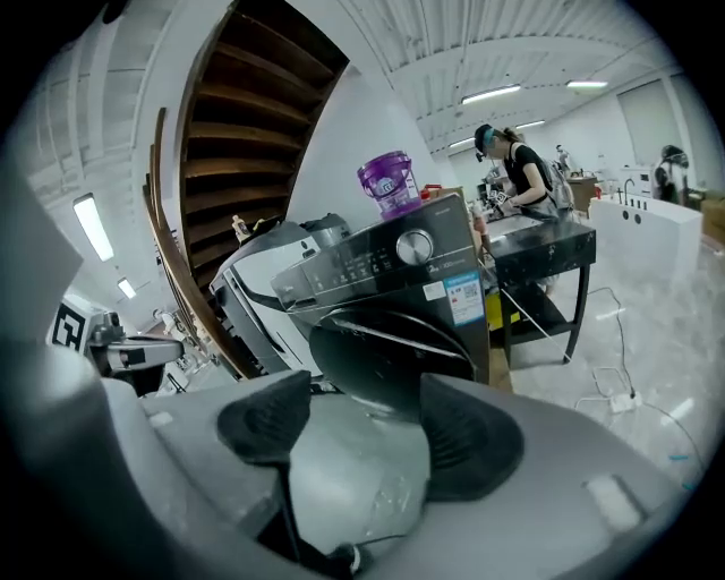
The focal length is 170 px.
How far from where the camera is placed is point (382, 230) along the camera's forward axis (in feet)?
0.998

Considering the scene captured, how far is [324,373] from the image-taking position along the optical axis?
0.579m

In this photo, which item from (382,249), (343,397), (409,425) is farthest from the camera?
(343,397)

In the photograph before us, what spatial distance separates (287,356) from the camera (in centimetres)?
89.8

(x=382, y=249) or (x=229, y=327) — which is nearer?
(x=382, y=249)

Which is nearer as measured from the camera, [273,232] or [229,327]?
[273,232]

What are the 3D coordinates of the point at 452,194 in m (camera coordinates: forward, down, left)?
(0.245, -0.160, -0.149)

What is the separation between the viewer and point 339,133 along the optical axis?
1.349 meters

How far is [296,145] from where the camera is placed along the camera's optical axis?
4.410ft

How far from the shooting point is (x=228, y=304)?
0.851 m

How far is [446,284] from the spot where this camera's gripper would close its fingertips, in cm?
26.3

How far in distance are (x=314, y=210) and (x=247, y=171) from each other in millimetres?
787

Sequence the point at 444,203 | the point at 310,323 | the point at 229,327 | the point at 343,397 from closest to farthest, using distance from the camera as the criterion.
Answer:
1. the point at 444,203
2. the point at 310,323
3. the point at 343,397
4. the point at 229,327

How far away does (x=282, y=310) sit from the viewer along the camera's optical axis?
0.791 metres

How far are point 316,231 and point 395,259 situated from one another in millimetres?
1073

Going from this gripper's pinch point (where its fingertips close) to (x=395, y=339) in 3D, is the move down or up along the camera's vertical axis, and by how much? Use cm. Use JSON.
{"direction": "down", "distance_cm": 5.2}

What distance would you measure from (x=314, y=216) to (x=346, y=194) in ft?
1.455

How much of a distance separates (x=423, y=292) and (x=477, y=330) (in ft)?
0.493

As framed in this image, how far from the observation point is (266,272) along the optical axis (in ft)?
2.450

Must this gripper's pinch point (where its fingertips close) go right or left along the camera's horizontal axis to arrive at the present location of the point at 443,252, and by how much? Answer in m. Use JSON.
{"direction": "right", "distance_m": 0.148}

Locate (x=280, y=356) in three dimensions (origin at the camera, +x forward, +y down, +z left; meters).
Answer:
(0.912, 0.390, 0.488)

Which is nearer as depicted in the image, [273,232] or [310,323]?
[310,323]

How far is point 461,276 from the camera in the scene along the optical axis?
0.288 meters

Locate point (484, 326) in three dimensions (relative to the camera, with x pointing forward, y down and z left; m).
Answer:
(0.316, 0.078, -0.257)

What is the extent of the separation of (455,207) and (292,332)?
0.850m

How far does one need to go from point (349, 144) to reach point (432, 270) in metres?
1.802

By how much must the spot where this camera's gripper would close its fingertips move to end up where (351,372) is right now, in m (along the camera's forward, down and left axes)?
(0.381, 0.195, 0.028)
